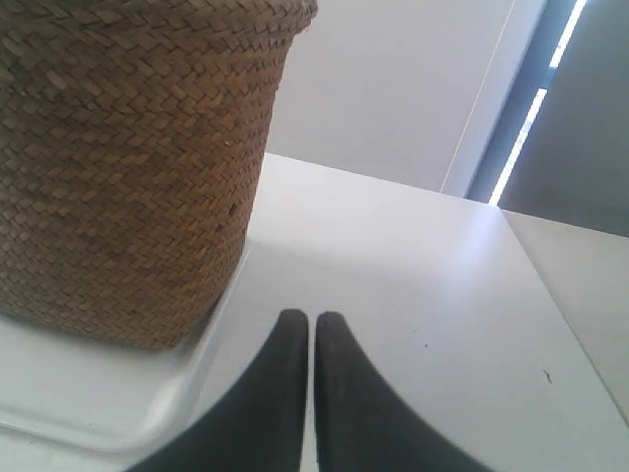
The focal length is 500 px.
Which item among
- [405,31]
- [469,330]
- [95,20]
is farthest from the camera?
[405,31]

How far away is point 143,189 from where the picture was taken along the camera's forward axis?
278 millimetres

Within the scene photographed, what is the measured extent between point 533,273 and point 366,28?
0.651 meters

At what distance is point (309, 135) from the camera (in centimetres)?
113.9

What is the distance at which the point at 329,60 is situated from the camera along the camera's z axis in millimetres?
1043

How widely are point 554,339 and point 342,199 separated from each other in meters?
0.299

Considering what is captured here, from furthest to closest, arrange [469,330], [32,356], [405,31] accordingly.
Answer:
[405,31] → [469,330] → [32,356]

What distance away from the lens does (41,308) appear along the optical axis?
0.329 m

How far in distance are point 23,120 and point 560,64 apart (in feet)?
3.064

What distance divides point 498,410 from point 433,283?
6.36 inches

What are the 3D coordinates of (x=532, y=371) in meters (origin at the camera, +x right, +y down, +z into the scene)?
(0.180, 0.111, 0.422)

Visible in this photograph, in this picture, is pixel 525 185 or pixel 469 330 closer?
pixel 469 330

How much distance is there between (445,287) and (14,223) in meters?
0.382

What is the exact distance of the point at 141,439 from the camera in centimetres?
30.1

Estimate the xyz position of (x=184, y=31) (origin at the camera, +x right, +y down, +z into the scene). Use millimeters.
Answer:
(-61, -96, 231)

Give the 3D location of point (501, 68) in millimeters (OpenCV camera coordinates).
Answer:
(383, -343, 1017)

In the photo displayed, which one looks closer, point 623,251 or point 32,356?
point 32,356

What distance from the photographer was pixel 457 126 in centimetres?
109.0

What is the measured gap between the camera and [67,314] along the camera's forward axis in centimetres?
32.9

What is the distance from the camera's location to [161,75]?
9.53 inches

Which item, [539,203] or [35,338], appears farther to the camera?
[539,203]

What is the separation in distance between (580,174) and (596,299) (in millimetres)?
550

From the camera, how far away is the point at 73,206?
277 millimetres
